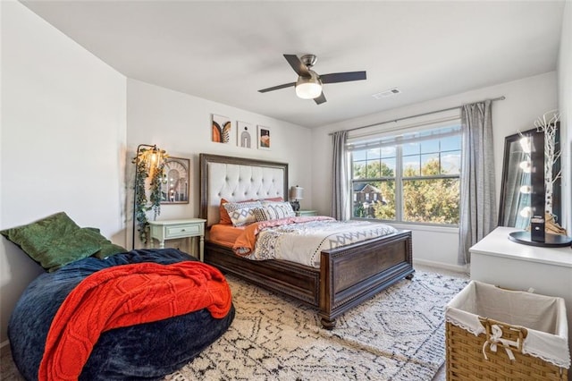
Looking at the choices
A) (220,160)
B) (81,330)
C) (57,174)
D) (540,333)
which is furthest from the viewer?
(220,160)

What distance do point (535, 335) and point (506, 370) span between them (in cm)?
23

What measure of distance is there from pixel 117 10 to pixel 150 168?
1.72m

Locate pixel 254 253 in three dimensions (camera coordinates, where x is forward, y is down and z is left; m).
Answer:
(2.88, 0.72, 0.36)

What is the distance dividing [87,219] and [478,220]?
4.86 m

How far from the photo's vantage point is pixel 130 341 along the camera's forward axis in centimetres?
146

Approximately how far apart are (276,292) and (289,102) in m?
2.90

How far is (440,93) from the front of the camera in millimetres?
3775

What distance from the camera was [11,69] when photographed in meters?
1.95

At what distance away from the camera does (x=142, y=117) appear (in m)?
3.36

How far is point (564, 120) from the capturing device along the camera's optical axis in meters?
2.41

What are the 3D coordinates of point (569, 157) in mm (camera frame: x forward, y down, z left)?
(1924, -250, -2179)

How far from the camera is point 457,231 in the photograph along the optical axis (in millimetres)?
3801

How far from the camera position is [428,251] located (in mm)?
4086

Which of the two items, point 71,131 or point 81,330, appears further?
point 71,131

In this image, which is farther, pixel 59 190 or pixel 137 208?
pixel 137 208

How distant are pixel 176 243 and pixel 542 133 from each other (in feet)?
16.2

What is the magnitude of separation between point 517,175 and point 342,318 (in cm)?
297

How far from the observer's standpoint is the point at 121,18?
2135mm

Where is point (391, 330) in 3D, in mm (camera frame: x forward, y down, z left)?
(2125, 1186, -898)

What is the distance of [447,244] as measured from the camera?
389 cm

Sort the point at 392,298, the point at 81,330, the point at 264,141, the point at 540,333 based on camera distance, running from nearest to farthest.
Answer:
the point at 540,333 < the point at 81,330 < the point at 392,298 < the point at 264,141

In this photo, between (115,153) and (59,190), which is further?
(115,153)
